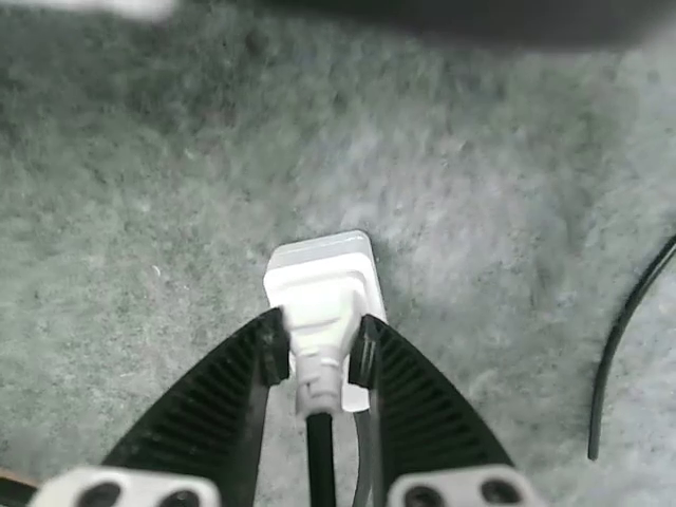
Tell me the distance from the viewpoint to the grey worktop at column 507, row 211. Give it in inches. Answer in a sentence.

From the lens, the grey worktop at column 507, row 211 is about 5.5 in away.

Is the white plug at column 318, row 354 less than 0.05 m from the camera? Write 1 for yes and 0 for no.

0

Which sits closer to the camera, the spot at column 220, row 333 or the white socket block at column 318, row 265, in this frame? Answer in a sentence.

Checking the spot at column 220, row 333 against the white socket block at column 318, row 265, the one with less depth is the white socket block at column 318, row 265.

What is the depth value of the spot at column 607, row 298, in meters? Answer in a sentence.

In this image, the depth of the spot at column 607, row 298 is roughly 0.151 m.

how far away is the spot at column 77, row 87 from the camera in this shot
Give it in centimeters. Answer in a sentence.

The depth of the spot at column 77, row 87 is 12.2 cm.

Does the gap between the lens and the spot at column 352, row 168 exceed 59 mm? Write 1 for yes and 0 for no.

1

